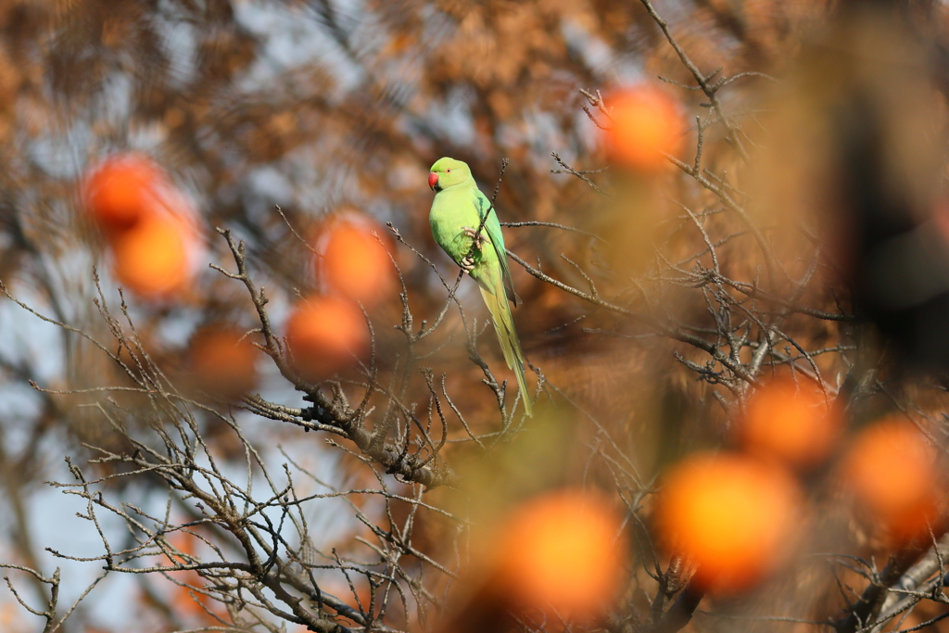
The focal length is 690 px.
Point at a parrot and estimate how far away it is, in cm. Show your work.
Location: (483, 259)
Edges: (441, 158), (532, 414)
Size in the image = √((532 - 441)² + (414 - 158)²) = 272 px
Real size ≈ 37.0 cm
Distance from the camera = focal length · real size / size in the image = 690 · 37.0 / 272 = 93.9 cm
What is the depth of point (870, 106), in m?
0.374
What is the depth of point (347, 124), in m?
1.245
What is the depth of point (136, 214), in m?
0.905
